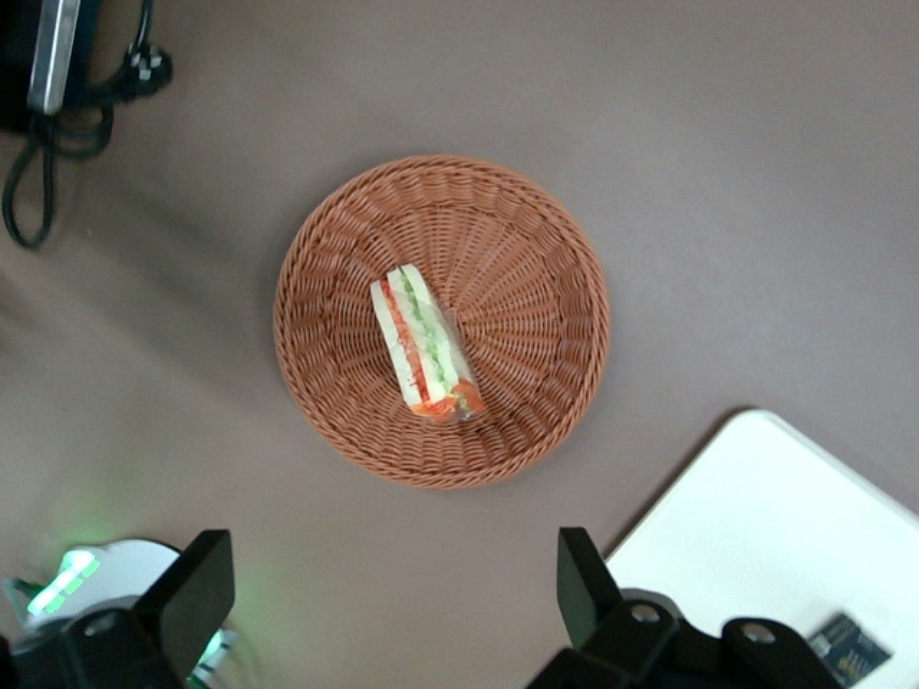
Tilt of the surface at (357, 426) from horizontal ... 59 degrees
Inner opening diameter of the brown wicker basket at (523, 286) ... 10.7 inches
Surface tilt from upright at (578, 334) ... 31 degrees
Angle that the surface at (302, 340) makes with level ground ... 64 degrees
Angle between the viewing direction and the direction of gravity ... 12 degrees
